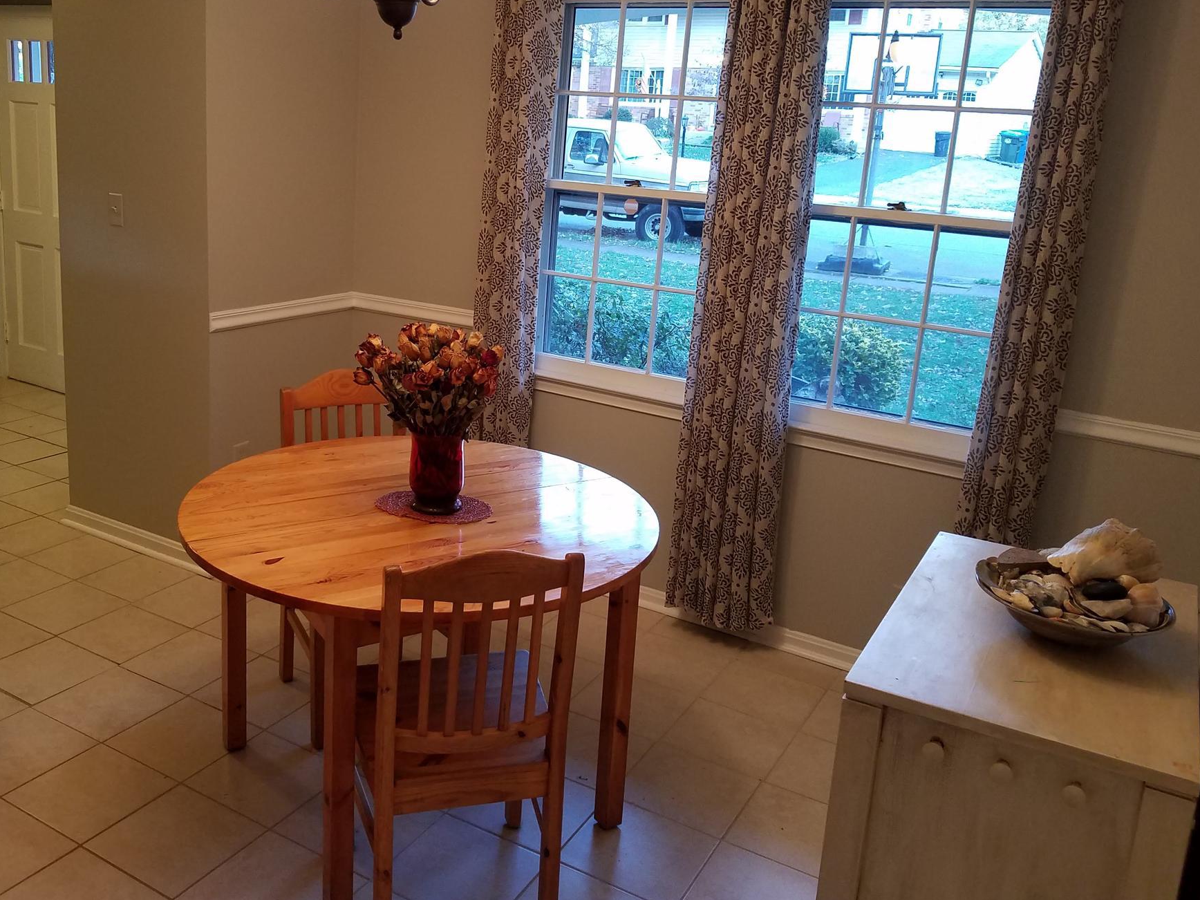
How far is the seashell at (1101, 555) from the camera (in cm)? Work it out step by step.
Opposite edges: (1042, 552), (1157, 548)
Actual span ≈ 21.3 cm
Span in pixels = √((1157 − 1042)² + (552 − 548)²) = 115 px
Focal length ≈ 1060 px
Distance = focal length × actual span / span in pixels = 1060 × 21.3 / 115 = 196.3 cm
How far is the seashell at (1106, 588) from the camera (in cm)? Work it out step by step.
Opposite edges: (1077, 589), (1129, 589)
Actual span ≈ 8.4 cm
Span in pixels = 1129 − 1077 = 52 px
Distance = focal length × actual span / span in pixels = 1060 × 8.4 / 52 = 171.2 cm
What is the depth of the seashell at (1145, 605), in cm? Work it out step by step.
Opposite edges: (1150, 583), (1150, 628)
Actual span ≈ 7.3 cm
Span in pixels = 628 − 583 = 45 px
Distance = focal length × actual span / span in pixels = 1060 × 7.3 / 45 = 172.0 cm
